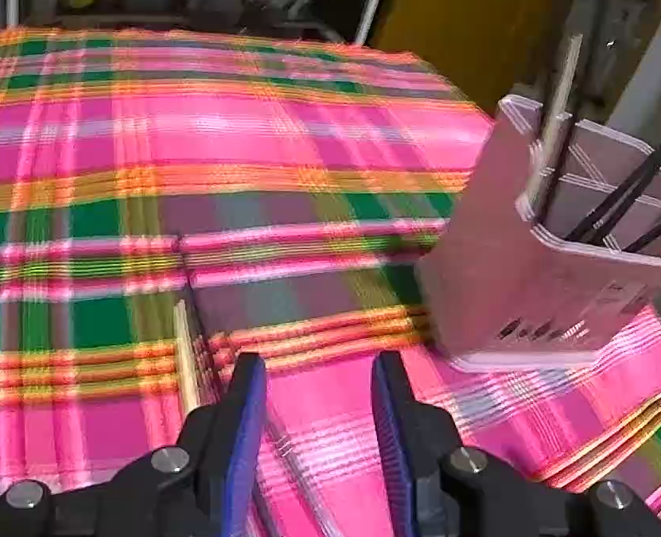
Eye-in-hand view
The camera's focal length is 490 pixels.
distance the plaid tablecloth near (5, 250) to the point at (247, 149): 203mm
deeper of the plaid tablecloth near (5, 250) and the point at (247, 149): the point at (247, 149)
depth offset the point at (417, 327) relative to the pink divided utensil holder near (550, 282): 63mm
lens-to-wooden chopstick near (190, 370) distance: 243mm
farther object (the point at (232, 5) | the point at (132, 318)): the point at (232, 5)
